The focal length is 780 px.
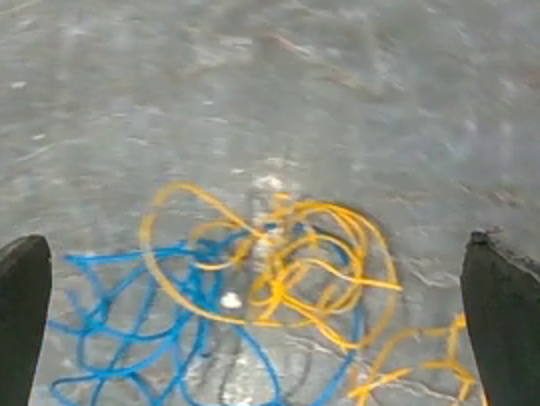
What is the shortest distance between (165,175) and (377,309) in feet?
0.327

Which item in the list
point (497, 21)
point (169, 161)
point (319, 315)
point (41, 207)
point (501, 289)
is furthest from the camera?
point (41, 207)

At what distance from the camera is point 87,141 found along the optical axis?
0.329m

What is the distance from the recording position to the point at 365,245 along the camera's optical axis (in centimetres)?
28.9

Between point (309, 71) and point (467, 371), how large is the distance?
4.85 inches

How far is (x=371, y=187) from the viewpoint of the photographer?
0.947 ft

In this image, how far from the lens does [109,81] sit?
0.326 m

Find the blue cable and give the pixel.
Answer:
(123, 367)

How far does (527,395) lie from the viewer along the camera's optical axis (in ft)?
0.388

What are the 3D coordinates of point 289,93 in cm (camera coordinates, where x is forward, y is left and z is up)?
(29.9, -0.7, 4.2)

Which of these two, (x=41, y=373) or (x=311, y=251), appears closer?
(x=311, y=251)

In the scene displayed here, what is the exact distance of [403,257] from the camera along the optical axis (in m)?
0.285

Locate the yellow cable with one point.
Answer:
[307,261]

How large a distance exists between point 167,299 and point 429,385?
0.107 m

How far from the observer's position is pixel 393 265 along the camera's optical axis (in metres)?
0.286

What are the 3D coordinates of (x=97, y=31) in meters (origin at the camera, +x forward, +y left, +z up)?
(0.328, 0.073, 0.073)

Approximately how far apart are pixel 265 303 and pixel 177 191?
2.25 inches

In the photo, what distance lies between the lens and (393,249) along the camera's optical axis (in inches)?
11.25

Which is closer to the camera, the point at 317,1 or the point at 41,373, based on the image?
the point at 317,1
